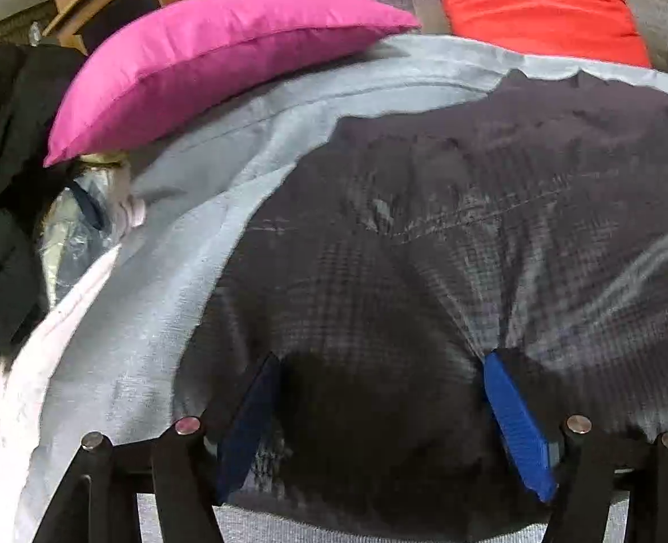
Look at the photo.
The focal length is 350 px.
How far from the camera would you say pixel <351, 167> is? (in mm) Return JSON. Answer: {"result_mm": 198}
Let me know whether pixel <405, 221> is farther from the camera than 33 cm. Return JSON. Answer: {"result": false}
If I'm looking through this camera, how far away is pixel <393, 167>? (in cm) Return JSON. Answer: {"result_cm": 18.1}
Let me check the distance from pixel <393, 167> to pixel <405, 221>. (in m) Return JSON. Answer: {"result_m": 0.046}
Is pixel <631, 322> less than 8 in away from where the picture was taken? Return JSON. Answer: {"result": true}
